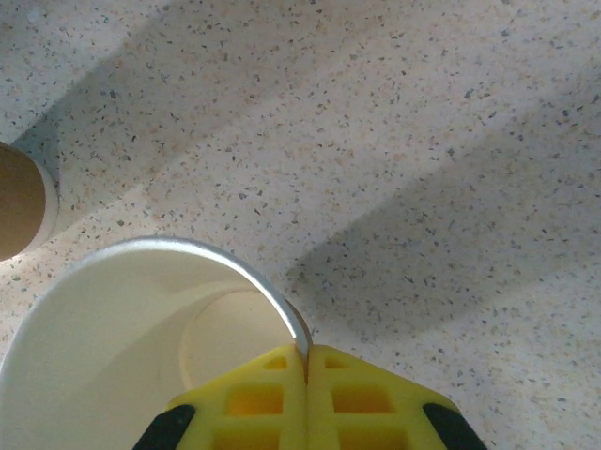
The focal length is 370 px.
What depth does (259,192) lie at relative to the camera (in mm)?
196

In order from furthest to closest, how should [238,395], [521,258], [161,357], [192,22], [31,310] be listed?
[192,22] → [521,258] → [161,357] → [31,310] → [238,395]

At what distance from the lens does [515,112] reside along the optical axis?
0.604 ft

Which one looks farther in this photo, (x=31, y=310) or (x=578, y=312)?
(x=578, y=312)

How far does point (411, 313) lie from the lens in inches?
7.23

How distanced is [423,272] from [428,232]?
20 millimetres

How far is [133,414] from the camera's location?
13.9cm

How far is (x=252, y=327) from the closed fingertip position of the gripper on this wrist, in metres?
0.082

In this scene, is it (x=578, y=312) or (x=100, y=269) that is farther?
(x=578, y=312)

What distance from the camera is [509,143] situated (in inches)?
7.23

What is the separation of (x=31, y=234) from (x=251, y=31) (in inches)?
6.27

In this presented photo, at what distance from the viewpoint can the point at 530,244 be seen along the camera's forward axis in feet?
0.589

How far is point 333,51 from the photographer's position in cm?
19.6

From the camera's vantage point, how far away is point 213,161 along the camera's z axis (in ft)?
0.656

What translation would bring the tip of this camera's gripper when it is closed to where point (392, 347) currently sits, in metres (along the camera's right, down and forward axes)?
(0.044, 0.025, 0.090)

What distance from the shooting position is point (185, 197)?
0.200m

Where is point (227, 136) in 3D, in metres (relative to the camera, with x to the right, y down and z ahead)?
(-0.040, -0.050, 0.200)

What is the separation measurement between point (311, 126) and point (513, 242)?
11.8cm

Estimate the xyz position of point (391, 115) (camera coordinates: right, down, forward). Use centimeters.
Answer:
(4.6, -5.9, 19.1)

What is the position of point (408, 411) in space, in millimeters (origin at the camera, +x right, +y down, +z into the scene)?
(18, 30, 61)

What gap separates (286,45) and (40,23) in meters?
0.150

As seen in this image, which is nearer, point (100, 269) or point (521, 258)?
point (100, 269)

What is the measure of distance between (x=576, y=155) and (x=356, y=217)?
112 mm

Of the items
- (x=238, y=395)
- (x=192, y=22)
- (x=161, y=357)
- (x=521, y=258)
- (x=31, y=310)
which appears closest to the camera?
(x=238, y=395)

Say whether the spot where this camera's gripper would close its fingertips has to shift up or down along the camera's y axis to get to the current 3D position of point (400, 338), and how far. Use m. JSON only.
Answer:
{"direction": "down", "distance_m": 0.021}

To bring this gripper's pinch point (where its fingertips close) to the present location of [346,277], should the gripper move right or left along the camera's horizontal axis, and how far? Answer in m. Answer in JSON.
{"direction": "right", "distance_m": 0.021}

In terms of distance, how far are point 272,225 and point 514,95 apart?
5.51 inches
